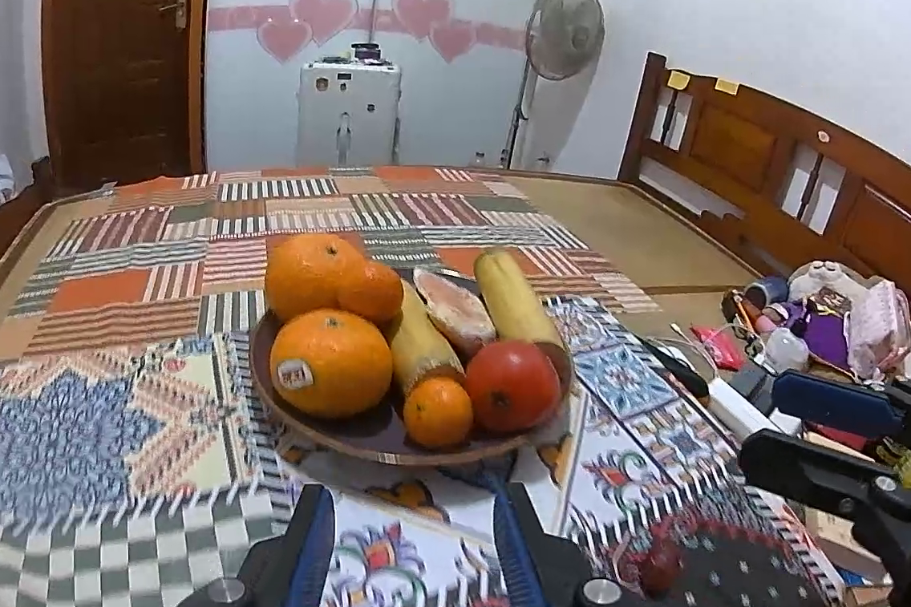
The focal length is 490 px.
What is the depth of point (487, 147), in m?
2.183
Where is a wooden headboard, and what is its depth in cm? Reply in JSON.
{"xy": [783, 168], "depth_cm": 99.7}
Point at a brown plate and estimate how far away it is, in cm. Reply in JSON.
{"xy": [368, 436], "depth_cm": 24.7}
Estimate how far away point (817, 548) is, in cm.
21.5
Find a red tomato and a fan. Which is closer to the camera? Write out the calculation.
Red tomato: pixel (511, 378), depth ≈ 23.3 cm
Fan: pixel (564, 27), depth ≈ 142.4 cm
Depths: 23.3 < 142.4
Closer to the camera: red tomato
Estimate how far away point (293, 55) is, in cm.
167.8
